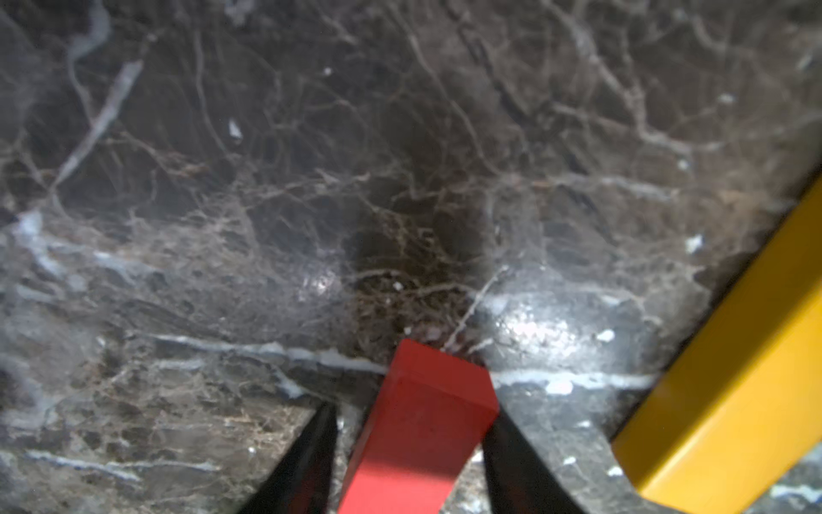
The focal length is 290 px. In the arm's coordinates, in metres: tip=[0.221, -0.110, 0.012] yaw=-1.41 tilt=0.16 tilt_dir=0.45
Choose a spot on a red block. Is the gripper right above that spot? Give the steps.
Red block: at (418, 427)
Going straight down, the gripper lands at: (404, 412)
Gap right in the image ≈ 0.005 m
Gap up in the image ≈ 0.009 m (measured parallel to the ground, though from here the point appears below the landing spot)
Image right, in the arm's axes = (cos(yaw), sin(yaw)) = (cos(-1.41), sin(-1.41)) = (0.160, -0.987)
Image up, in the arm's axes = (-sin(yaw), cos(yaw)) = (0.987, 0.160)
Move = gap right × image right + gap up × image up = 0.005 × (0.160, -0.987) + 0.009 × (0.987, 0.160) = (0.010, -0.003) m
Goal = tip + move = (0.221, -0.110) + (0.010, -0.003) = (0.231, -0.113) m
Length of the move = √(0.010² + (-0.003)²) = 0.010 m
Lined up (within 0.02 m)? 0.010 < 0.02, so yes
